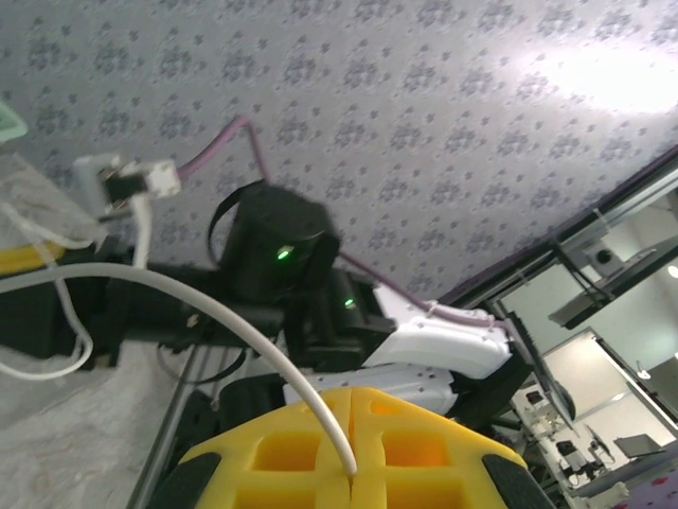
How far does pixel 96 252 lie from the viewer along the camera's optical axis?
26.7 cm

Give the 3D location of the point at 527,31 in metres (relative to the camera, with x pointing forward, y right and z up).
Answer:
(0.588, 0.261, 0.319)

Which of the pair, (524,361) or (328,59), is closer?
(524,361)

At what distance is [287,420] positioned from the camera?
0.243ft

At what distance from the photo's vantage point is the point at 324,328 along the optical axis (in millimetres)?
308

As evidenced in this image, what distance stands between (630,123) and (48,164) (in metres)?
0.909

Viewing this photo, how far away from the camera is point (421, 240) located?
0.724m

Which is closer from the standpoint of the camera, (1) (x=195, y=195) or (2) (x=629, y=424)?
(1) (x=195, y=195)

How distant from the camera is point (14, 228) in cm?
47.2

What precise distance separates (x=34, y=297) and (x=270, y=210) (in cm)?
14.0

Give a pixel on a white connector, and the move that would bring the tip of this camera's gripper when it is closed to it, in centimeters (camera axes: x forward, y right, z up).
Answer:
(127,180), offset (14.8, -12.8, 7.8)

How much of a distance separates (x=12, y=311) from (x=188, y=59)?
463 mm

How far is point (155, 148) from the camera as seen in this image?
626 millimetres

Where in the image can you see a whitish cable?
[212,308]

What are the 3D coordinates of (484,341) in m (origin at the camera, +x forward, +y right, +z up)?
(0.418, 0.142, -0.087)

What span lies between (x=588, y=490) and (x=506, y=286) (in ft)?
9.617

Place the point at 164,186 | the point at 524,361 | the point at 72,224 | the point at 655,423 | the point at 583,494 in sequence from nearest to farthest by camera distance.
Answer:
the point at 164,186, the point at 524,361, the point at 72,224, the point at 583,494, the point at 655,423

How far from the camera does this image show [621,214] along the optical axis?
69.0 cm

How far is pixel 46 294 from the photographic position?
0.230m
